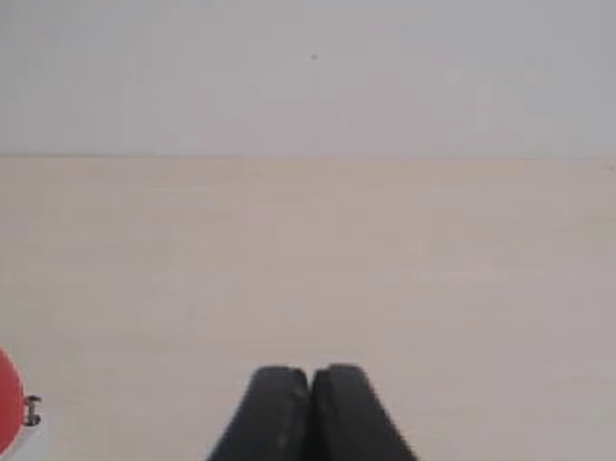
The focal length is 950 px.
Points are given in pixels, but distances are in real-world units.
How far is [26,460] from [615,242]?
0.395 metres

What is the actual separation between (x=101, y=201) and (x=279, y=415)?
554 mm

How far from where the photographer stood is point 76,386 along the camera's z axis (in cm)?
46.7

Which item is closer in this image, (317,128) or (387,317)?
(387,317)

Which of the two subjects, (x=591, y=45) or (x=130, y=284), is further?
(x=591, y=45)

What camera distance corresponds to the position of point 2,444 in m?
0.367

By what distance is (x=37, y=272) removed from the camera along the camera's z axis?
0.555 metres

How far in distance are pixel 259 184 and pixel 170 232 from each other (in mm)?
91

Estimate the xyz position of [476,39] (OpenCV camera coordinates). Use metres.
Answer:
(0.120, -0.137, 0.674)

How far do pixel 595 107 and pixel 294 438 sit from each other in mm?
662

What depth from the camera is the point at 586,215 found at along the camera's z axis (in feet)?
2.147

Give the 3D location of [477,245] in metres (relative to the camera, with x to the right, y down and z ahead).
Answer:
(0.108, 0.010, 0.608)

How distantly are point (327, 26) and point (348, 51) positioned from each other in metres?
0.025

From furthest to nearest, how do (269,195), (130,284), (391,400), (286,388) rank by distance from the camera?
1. (269,195)
2. (130,284)
3. (391,400)
4. (286,388)

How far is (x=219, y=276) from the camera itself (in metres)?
0.561

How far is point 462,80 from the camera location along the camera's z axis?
69.1cm

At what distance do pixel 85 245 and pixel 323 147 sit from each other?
0.684 ft

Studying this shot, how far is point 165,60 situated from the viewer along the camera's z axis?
66.4 cm

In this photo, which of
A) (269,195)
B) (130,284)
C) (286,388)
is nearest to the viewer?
(286,388)

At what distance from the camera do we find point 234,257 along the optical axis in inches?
22.89

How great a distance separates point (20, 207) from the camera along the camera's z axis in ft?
2.045

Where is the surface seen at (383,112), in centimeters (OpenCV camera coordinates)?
(5.6, -8.7, 70.1)
